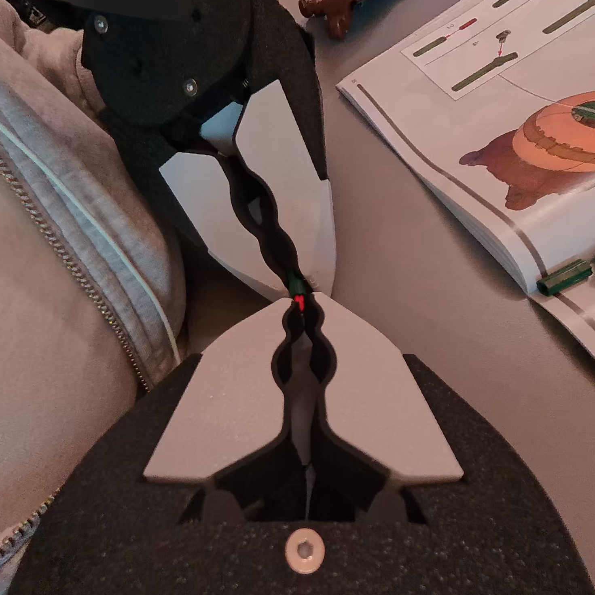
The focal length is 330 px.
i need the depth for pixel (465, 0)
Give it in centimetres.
~22.8 cm
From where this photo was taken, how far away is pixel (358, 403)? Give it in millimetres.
~76 mm
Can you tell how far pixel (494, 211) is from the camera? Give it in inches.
~5.5 in
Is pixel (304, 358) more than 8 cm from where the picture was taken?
yes
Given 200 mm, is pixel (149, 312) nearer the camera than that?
yes
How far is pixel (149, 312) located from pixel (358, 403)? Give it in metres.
~0.117 m
